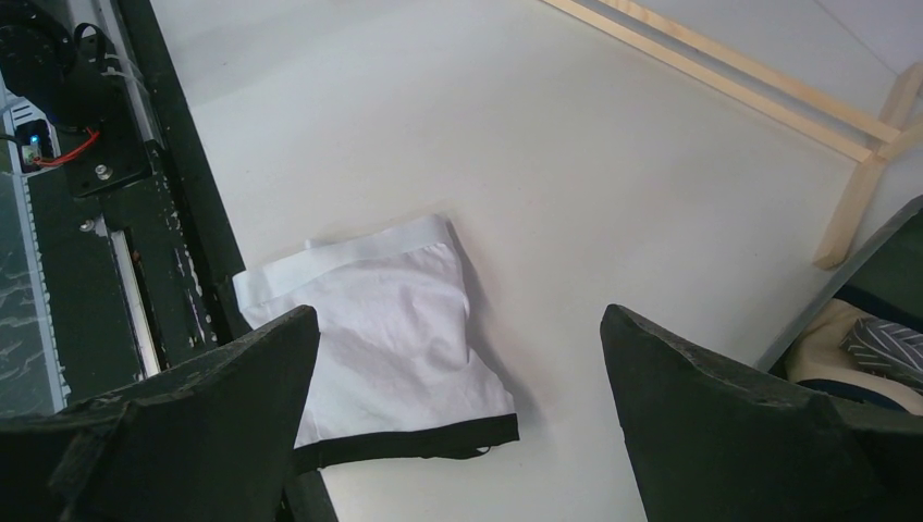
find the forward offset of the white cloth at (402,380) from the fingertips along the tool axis Approximately 6.3 cm
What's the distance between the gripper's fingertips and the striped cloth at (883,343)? Approximately 35.6 cm
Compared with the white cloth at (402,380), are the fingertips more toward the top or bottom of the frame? Top
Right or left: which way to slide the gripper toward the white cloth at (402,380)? Left
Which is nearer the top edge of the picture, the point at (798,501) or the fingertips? The fingertips
